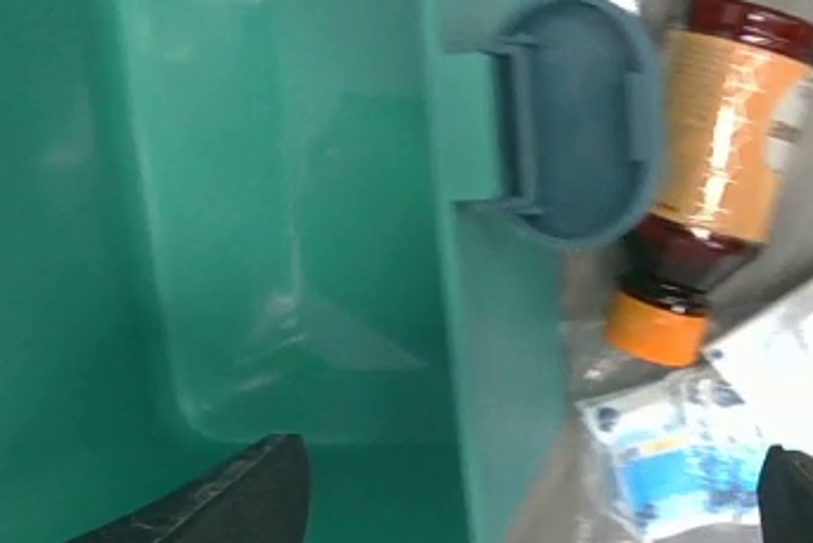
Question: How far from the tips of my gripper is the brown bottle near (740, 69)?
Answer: 13.8 centimetres.

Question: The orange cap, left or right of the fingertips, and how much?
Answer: 3.7 centimetres to the right.

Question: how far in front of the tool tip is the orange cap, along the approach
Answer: 9.0 centimetres.

